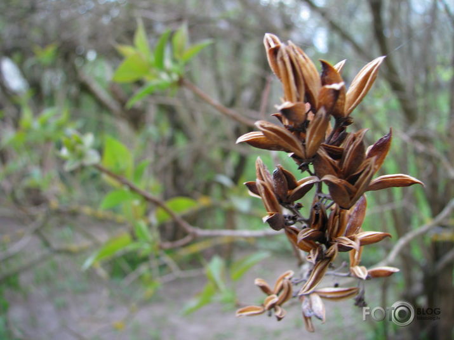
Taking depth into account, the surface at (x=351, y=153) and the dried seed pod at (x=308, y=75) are 1.8 cm apart.
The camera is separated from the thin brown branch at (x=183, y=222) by 20.3 cm.
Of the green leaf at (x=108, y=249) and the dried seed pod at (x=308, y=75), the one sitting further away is the green leaf.
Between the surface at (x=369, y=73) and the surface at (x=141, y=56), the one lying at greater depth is the surface at (x=141, y=56).
